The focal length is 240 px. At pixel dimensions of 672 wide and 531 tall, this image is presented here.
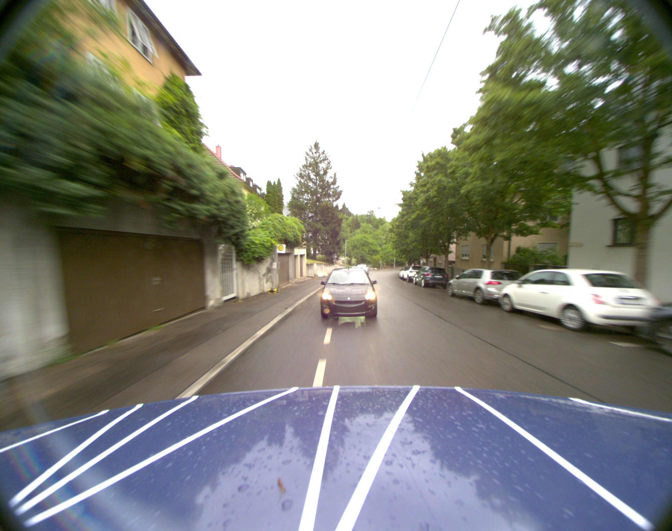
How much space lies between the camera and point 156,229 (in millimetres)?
5370

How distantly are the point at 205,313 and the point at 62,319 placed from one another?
3669mm

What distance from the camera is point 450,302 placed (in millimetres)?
10591

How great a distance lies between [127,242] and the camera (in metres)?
4.73

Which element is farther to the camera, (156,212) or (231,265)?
(231,265)

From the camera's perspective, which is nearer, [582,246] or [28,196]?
[28,196]

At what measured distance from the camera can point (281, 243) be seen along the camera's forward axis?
48.6 feet

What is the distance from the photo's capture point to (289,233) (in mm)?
15080

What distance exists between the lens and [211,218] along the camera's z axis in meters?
5.47

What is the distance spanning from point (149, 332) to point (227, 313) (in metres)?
2.55

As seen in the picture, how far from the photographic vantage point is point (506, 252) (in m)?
18.2

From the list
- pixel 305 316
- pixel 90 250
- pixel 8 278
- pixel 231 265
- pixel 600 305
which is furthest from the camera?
pixel 231 265

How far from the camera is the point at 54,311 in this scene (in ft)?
11.7

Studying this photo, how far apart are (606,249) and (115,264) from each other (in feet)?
56.5

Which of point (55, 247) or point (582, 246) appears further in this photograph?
point (582, 246)

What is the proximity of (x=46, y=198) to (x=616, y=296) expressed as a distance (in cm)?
992

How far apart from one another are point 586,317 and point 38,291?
390 inches

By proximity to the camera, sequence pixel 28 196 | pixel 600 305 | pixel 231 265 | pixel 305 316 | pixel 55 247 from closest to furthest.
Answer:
pixel 28 196
pixel 55 247
pixel 600 305
pixel 305 316
pixel 231 265

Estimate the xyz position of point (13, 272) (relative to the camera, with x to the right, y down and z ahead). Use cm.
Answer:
(-422, 5, 308)

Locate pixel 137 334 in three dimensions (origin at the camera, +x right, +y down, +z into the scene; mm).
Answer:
(-4159, 1384, 4921)

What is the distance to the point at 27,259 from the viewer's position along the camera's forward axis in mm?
3218

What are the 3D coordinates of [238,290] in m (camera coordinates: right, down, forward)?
(-3.93, 0.90, 9.40)

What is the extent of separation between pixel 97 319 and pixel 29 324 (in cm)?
96
